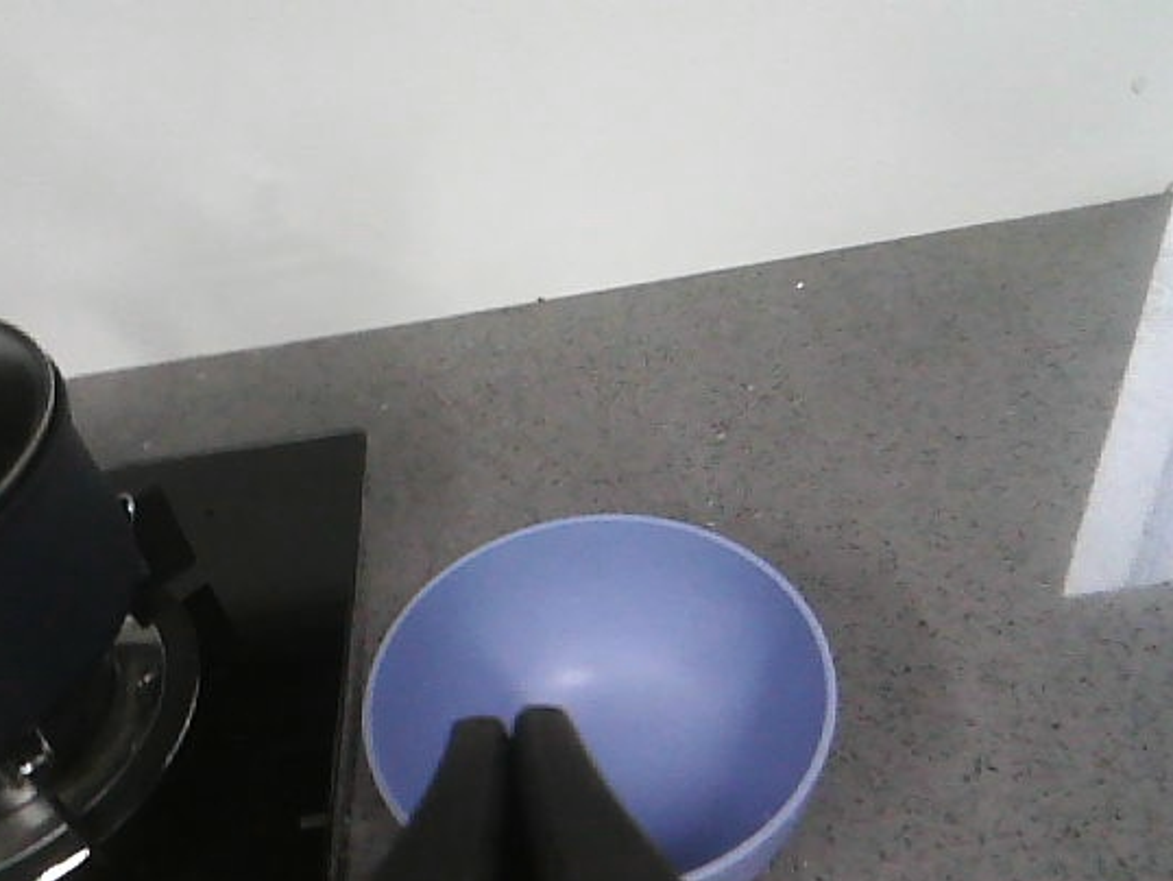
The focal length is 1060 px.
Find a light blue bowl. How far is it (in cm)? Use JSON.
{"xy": [687, 664], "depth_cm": 39.9}
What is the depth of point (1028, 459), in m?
0.48
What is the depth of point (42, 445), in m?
0.35
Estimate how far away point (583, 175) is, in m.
0.59
